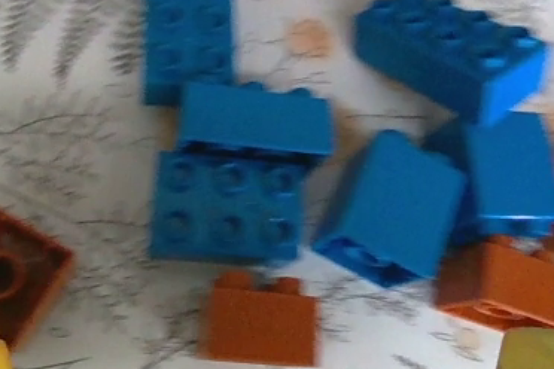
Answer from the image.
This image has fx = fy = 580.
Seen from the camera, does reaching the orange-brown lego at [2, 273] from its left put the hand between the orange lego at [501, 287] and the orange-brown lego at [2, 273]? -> No
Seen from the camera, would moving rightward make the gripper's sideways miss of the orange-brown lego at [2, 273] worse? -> Yes
